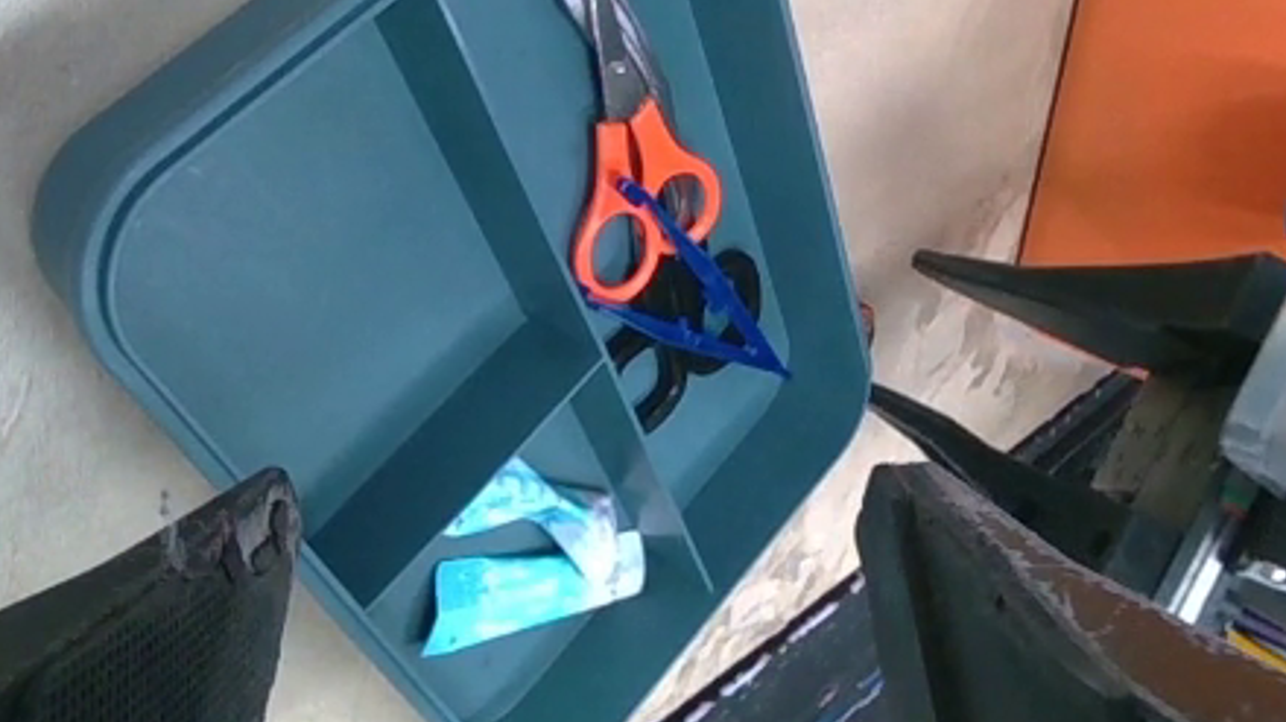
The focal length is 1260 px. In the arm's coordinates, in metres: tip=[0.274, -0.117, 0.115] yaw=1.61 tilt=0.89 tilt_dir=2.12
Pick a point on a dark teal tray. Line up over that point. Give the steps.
Dark teal tray: pixel (302, 211)
Spot straight below the gripper: (164, 241)
Offset right in the image ≈ 0.027 m
Offset up in the image ≈ -0.002 m
Image right, in the arm's axes = (cos(yaw), sin(yaw)) = (cos(1.61), sin(1.61)) = (-0.039, 0.999)
Image up, in the arm's axes = (-sin(yaw), cos(yaw)) = (-0.999, -0.039)
Move = offset right × image right + offset up × image up = 0.027 × (-0.039, 0.999) + (-0.002) × (-0.999, -0.039) = (0.001, 0.027) m
Target = tip + move = (0.274, -0.117) + (0.001, 0.027) = (0.275, -0.090) m
Length of the move = √(0.001² + 0.027²) = 0.027 m
Lined up to begin with (within 0.02 m)? 0.027 ≥ 0.02, so no
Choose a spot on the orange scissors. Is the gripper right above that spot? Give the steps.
Orange scissors: pixel (638, 150)
Spot straight below the gripper: (164, 241)
Offset right in the image ≈ 0.111 m
Offset up in the image ≈ -0.010 m (measured parallel to the ground, though from here the point appears above the landing spot)
Image right, in the arm's axes = (cos(yaw), sin(yaw)) = (cos(1.61), sin(1.61)) = (-0.039, 0.999)
Image up, in the arm's axes = (-sin(yaw), cos(yaw)) = (-0.999, -0.039)
Move = offset right × image right + offset up × image up = 0.111 × (-0.039, 0.999) + (-0.010) × (-0.999, -0.039) = (0.006, 0.111) m
Target = tip + move = (0.274, -0.117) + (0.006, 0.111) = (0.280, -0.006) m
Length of the move = √(0.006² + 0.111²) = 0.111 m
Lined up (within 0.02 m)? 0.111 ≥ 0.02, so no
